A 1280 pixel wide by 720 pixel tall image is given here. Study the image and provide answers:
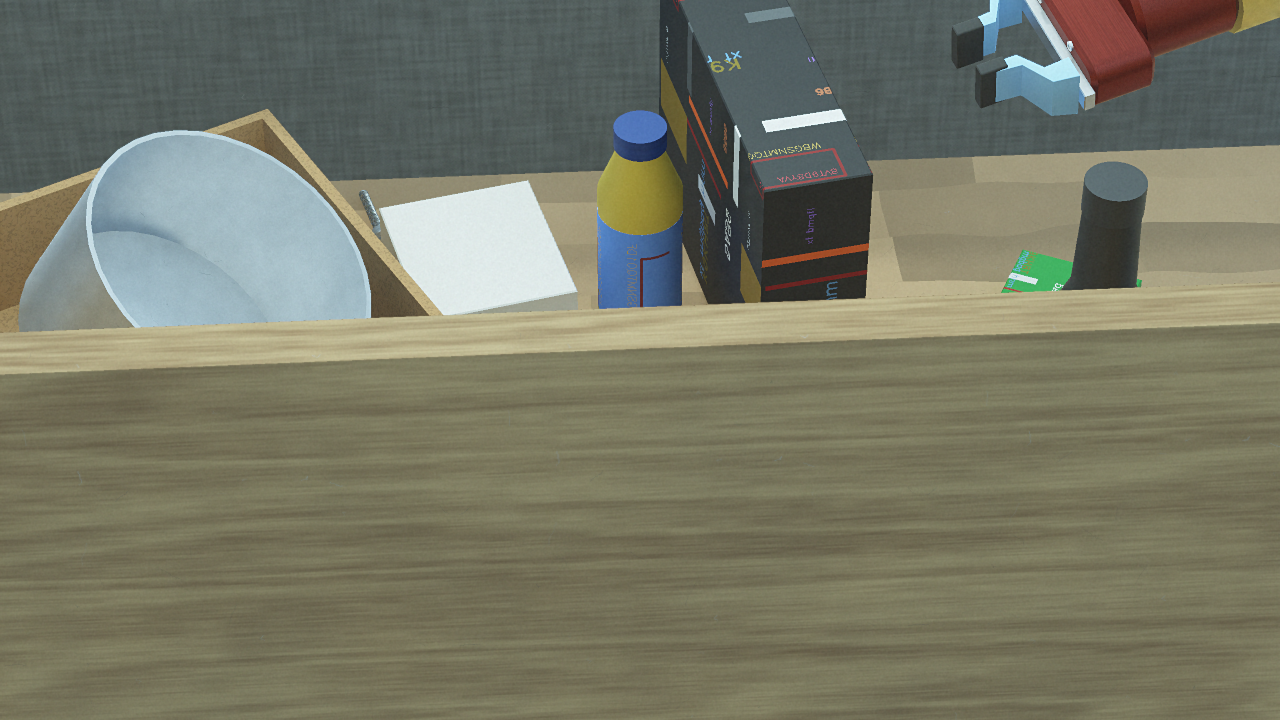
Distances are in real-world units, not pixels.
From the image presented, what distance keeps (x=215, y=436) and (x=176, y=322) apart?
31.30 inches

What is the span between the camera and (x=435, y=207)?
6.316ft

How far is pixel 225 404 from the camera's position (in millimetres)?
1048

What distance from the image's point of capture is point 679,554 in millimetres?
1106

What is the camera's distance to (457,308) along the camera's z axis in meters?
1.86

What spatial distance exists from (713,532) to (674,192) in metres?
0.76

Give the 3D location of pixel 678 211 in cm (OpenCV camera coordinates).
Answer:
(2.2, -8.4, 185.4)

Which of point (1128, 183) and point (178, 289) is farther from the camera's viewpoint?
point (178, 289)

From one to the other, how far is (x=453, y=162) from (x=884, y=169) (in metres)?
0.40

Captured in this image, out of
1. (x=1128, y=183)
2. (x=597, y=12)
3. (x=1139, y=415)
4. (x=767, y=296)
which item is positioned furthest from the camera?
(x=597, y=12)

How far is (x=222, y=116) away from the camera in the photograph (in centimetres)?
227.0

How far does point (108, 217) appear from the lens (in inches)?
72.27

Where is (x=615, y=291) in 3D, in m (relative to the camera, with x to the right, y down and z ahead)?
(-0.014, -0.039, 1.882)

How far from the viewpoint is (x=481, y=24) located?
87.87 inches

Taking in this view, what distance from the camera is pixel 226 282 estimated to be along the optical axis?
1.88 meters

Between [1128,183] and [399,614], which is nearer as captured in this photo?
[399,614]

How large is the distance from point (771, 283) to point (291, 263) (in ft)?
0.91

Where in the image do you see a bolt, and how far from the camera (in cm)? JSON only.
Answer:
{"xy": [371, 212], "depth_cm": 198.5}
